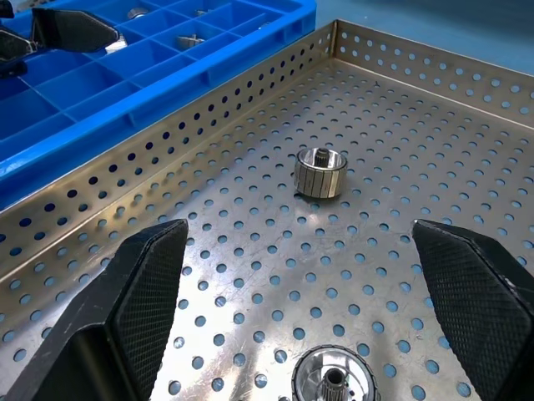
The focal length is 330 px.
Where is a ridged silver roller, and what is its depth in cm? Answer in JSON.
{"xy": [319, 166], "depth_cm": 22.8}
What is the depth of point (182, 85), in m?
0.24
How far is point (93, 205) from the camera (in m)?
0.22
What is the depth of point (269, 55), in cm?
30.0
